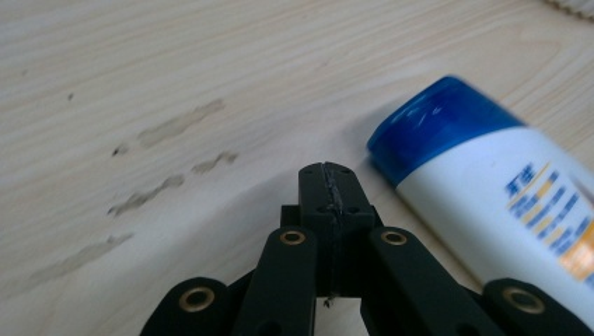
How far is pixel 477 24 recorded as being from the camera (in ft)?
0.564

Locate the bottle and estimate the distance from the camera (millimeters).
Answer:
[491,195], 106 millimeters

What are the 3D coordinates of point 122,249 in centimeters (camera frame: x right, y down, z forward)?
(-6.5, 3.0, 11.2)

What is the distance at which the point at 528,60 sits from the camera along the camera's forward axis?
164 millimetres

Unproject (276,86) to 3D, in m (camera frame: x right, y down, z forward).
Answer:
(-0.010, -0.039, 0.145)

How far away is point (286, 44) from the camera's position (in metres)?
0.155

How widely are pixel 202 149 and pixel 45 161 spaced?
0.062 meters

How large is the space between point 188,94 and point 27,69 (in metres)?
0.074

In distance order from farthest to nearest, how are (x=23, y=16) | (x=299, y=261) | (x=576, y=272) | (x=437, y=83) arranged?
1. (x=23, y=16)
2. (x=437, y=83)
3. (x=576, y=272)
4. (x=299, y=261)

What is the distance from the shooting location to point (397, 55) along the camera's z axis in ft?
0.519

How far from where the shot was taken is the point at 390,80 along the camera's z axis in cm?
15.1

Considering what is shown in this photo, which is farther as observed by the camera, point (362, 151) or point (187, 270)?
point (362, 151)

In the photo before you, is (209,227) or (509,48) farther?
(509,48)

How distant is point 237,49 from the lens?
0.151 metres

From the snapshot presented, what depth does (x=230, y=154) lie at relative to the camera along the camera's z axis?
0.425ft

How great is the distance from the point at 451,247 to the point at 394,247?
0.064 m

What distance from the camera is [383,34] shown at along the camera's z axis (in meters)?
0.163

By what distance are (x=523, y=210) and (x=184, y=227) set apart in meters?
0.122
